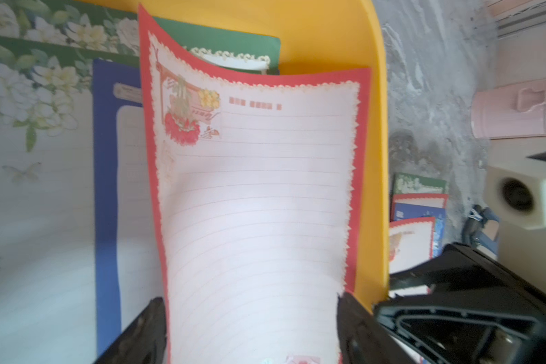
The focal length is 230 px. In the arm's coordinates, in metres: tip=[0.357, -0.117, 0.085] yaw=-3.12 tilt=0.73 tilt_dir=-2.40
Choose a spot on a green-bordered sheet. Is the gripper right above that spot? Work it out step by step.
Green-bordered sheet: pixel (1, 106)
Spot straight below the gripper: (202, 260)
Offset right in the picture ≈ -0.085 m
Offset up in the picture ≈ 0.078 m
Picture right, in the arm's axes = (cos(yaw), sin(yaw)) = (cos(-3.12), sin(-3.12)) = (-1.000, -0.022)
Picture up, in the arm's axes = (-sin(yaw), cos(yaw)) = (0.022, -1.000)
Move = offset right · picture right + offset up · picture up = -0.085 · (-1.000, -0.022) + 0.078 · (0.022, -1.000) = (0.087, -0.076) m
Target = tip + move = (0.357, -0.117) + (0.087, -0.076) = (0.444, -0.193) m
Length of the move = √(0.087² + (-0.076)²) = 0.116 m
Lined up (within 0.02 m)? 0.116 ≥ 0.02, so no
